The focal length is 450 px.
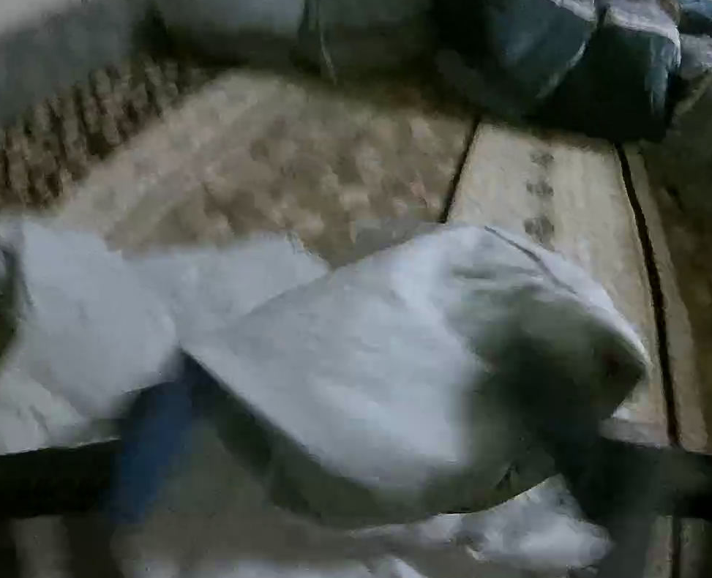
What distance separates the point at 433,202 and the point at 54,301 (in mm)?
498

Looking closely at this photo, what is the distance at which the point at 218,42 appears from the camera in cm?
100.3

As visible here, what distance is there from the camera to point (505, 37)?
0.712 meters

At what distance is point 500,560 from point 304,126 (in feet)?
2.450

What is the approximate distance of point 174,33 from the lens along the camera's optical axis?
3.478 feet

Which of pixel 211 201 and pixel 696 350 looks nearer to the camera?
pixel 696 350

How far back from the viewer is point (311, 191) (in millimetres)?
636

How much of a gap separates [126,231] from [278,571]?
1.644 ft

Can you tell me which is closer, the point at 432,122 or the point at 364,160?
the point at 364,160

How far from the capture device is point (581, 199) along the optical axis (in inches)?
25.18

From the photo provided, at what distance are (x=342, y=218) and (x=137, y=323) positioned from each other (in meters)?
0.310

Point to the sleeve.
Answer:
(393, 325)

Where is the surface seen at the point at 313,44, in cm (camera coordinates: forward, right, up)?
(94.0, -10.2, 56.7)

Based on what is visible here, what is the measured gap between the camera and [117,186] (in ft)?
2.160

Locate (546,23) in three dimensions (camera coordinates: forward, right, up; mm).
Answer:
(696, 372, 497)

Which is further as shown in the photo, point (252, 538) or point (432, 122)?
point (432, 122)

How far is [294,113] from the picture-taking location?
2.715 ft

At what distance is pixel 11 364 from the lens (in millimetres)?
329
